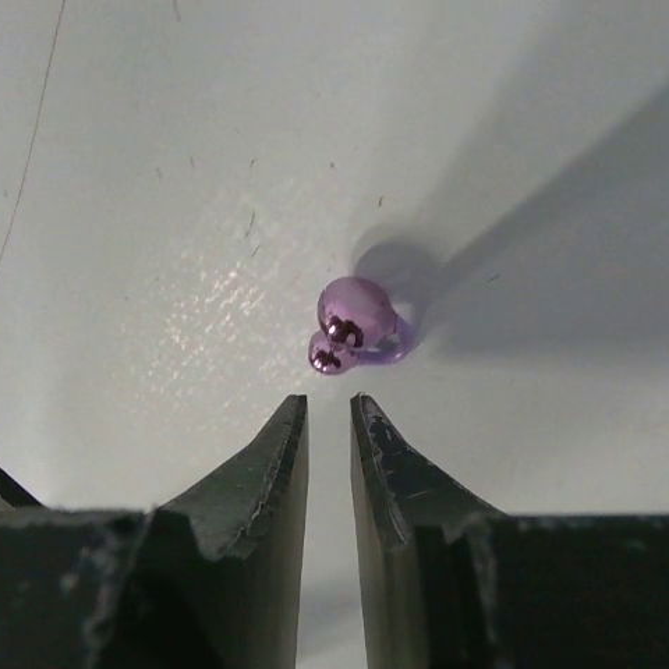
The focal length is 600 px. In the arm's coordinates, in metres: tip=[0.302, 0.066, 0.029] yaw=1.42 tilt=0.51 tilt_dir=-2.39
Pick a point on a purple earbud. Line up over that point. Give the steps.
Purple earbud: pixel (356, 314)
Going straight down, the gripper lands at: (353, 369)
Gap right in the picture ≈ 0.003 m
Gap up in the picture ≈ 0.023 m
Picture right, in the arm's axes = (cos(yaw), sin(yaw)) = (cos(1.42), sin(1.42)) = (0.150, 0.989)
Picture up, in the arm's axes = (-sin(yaw), cos(yaw)) = (-0.989, 0.150)
Move = gap right × picture right + gap up × picture up = 0.003 × (0.150, 0.989) + 0.023 × (-0.989, 0.150) = (-0.022, 0.006) m
Target = tip + move = (0.302, 0.066) + (-0.022, 0.006) = (0.280, 0.072) m
Distance to move = √((-0.022)² + 0.006²) = 0.023 m
Lined up before moving (within 0.02 m)? 0.023 ≥ 0.02, so no
